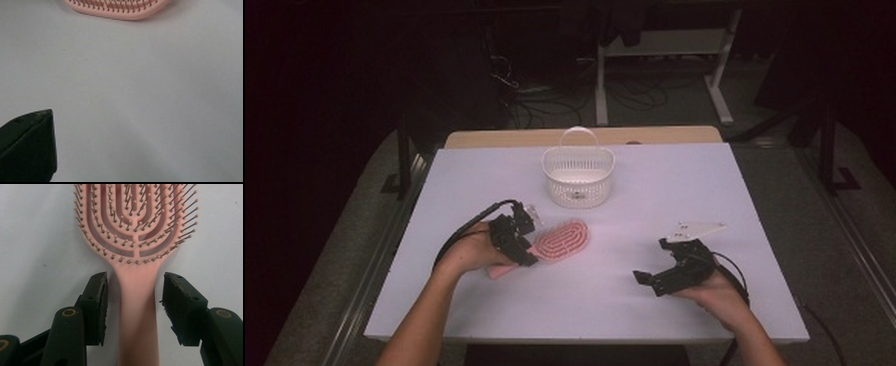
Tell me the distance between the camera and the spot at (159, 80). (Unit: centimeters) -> approx. 17.7 centimeters
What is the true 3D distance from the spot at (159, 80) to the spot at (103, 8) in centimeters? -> approx. 8.8 centimeters
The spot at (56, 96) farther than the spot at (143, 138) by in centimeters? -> approx. 3.6 centimeters
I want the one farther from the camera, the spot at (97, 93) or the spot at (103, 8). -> the spot at (103, 8)
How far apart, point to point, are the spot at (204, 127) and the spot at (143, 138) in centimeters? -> approx. 3.6 centimeters
